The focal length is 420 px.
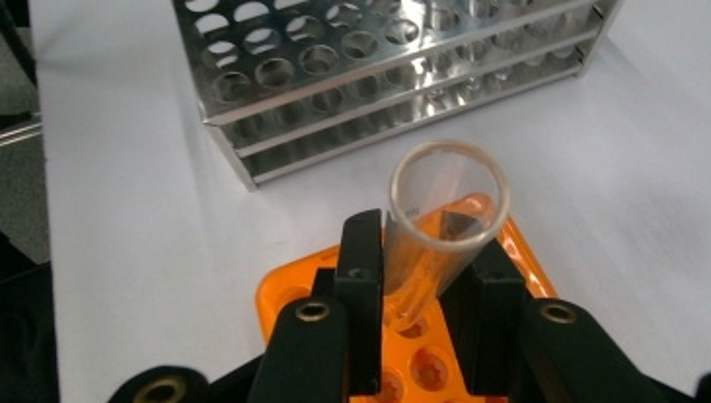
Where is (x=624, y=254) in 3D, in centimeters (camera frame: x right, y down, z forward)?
(15.2, 3.0, 23.3)

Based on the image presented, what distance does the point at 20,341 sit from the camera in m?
0.348

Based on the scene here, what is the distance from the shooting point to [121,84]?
0.324 metres

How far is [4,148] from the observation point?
116.8 centimetres

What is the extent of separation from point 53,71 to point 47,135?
0.063 meters

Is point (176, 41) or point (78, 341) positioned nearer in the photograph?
point (78, 341)

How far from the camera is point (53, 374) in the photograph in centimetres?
33.5

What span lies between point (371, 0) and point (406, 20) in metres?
0.025

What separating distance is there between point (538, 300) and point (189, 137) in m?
0.275

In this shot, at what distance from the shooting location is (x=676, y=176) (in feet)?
0.828

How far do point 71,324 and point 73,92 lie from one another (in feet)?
0.589

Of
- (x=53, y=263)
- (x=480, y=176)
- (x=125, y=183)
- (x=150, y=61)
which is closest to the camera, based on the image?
(x=480, y=176)

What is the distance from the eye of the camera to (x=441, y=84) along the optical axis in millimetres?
249

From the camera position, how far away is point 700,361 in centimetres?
20.4

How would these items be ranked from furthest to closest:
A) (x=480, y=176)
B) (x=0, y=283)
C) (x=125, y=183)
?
(x=0, y=283) → (x=125, y=183) → (x=480, y=176)

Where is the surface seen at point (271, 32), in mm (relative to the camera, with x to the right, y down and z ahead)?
(-45, -91, 231)

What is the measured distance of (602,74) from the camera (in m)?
0.293

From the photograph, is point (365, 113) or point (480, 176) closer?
point (480, 176)

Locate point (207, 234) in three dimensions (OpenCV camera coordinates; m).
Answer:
(-0.090, 0.020, 0.262)

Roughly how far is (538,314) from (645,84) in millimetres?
294

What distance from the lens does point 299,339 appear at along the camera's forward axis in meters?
0.062

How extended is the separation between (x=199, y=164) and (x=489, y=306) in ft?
0.826

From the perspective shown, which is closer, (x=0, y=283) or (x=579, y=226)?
(x=579, y=226)
